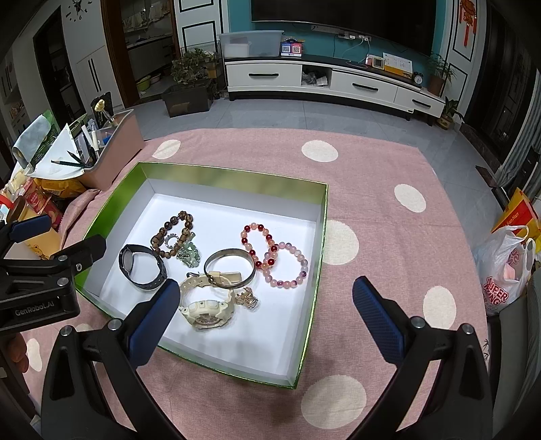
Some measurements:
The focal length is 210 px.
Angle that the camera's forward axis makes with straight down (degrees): 36
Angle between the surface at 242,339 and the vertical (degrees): 89
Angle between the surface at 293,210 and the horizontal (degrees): 89
